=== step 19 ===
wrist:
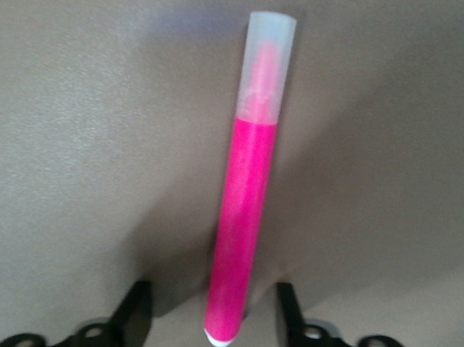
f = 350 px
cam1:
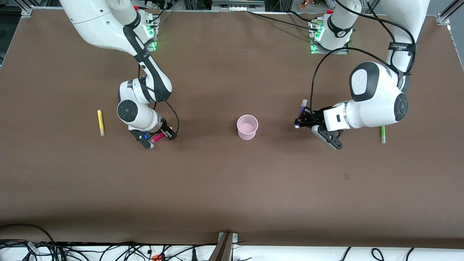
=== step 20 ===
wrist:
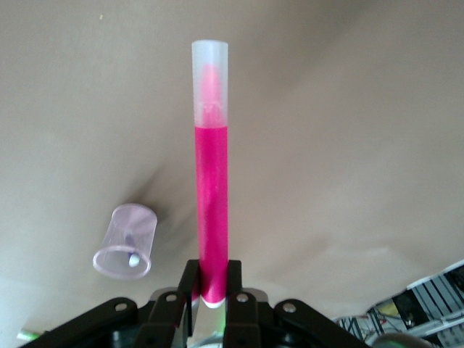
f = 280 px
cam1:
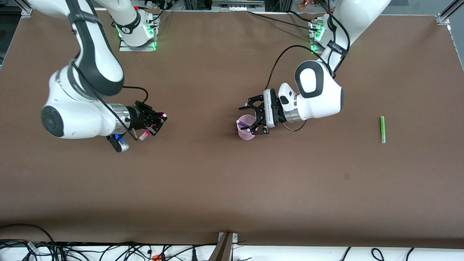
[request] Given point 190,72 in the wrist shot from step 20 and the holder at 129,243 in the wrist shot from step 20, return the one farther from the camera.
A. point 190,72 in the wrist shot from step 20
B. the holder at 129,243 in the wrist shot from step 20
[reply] B
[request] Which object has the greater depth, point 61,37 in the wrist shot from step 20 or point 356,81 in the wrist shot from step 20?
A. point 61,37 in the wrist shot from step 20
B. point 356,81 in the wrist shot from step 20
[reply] B
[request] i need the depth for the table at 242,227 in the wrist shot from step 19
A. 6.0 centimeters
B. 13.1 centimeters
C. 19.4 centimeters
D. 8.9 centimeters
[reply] B
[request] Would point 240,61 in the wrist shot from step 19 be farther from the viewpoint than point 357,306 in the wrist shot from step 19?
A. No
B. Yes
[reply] A
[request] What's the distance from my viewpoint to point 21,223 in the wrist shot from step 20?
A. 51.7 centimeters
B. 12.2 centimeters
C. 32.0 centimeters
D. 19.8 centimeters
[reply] A
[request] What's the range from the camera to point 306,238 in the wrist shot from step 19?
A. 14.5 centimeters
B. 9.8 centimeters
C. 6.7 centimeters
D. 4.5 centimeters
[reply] A
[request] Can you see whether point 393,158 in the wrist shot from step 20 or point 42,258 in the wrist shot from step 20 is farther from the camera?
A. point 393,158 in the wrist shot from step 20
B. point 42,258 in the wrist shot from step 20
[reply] B
